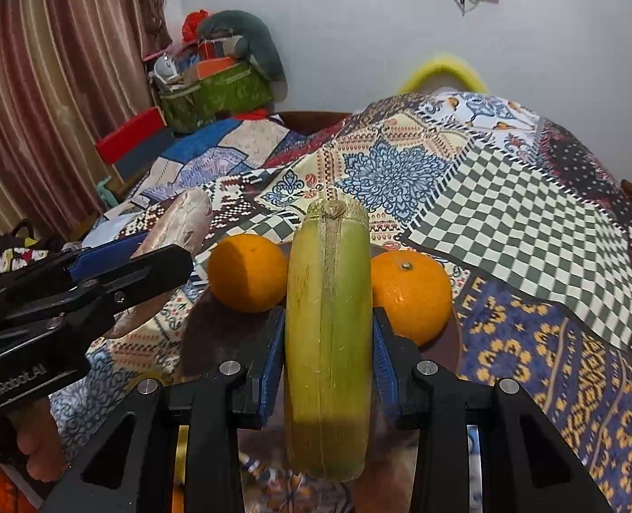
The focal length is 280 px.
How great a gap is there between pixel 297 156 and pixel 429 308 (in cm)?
36.7

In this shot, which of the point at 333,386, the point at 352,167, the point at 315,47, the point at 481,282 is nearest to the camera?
the point at 333,386

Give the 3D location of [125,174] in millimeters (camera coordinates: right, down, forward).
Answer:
(-695, -288, 804)

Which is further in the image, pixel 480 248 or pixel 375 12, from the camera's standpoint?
pixel 375 12

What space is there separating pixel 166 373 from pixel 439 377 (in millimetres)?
194

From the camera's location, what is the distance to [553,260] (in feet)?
0.614

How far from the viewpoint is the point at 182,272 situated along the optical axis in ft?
0.367

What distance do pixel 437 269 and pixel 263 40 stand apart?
4.976ft

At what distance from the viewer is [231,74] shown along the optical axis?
1177 millimetres

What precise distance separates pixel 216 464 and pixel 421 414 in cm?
5.3

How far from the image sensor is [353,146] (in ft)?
1.078

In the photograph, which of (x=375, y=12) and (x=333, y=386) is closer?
(x=333, y=386)

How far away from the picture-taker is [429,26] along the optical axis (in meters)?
0.779

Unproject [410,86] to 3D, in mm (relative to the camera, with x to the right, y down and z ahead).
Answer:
(425, -773, 1038)

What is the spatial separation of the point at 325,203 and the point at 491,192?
9.91 inches

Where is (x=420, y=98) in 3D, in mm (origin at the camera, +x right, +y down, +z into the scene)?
(177, -269, 395)

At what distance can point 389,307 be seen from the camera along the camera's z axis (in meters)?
0.154

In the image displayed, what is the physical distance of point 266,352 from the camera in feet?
0.280

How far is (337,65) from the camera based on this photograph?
1.146 metres

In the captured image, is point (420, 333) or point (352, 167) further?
point (352, 167)

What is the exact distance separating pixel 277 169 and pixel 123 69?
164.5 centimetres

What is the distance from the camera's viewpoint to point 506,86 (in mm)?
788

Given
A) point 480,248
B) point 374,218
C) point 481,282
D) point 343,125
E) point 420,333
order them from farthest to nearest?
point 343,125 > point 374,218 > point 480,248 > point 481,282 > point 420,333
